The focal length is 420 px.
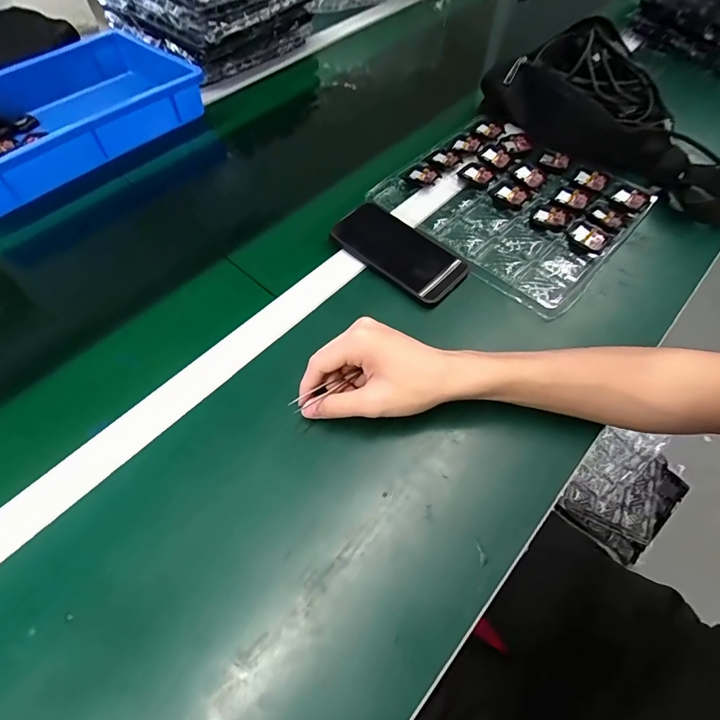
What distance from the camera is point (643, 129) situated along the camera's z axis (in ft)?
1.742

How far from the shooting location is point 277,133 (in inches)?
34.22

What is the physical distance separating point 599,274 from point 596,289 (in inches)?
0.81

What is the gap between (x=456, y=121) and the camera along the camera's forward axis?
70.2 centimetres

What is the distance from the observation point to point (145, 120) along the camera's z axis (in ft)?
1.994

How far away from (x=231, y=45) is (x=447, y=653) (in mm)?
887

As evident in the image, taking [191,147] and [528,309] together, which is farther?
[191,147]

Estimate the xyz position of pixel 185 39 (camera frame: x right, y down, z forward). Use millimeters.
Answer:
(-276, -509, 670)

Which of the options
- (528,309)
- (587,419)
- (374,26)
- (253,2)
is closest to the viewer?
(587,419)

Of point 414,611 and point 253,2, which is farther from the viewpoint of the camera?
point 253,2

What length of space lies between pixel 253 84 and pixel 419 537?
0.830 metres

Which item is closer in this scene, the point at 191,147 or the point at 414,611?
the point at 414,611

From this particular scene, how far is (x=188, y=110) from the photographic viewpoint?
25.51 inches

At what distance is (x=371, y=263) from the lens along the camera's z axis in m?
0.488

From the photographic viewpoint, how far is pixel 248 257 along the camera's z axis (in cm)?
60.8

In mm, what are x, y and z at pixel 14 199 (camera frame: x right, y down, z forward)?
(-447, -207, 547)

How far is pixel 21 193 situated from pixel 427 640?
27.13 inches

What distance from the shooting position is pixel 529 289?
475mm

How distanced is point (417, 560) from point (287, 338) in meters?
0.258

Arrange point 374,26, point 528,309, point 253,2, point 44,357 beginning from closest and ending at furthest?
1. point 528,309
2. point 253,2
3. point 374,26
4. point 44,357

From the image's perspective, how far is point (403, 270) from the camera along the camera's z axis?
48.3cm

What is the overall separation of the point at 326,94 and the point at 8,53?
21.32 inches

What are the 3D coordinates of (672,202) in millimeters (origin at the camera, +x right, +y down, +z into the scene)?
(410, -207, 555)
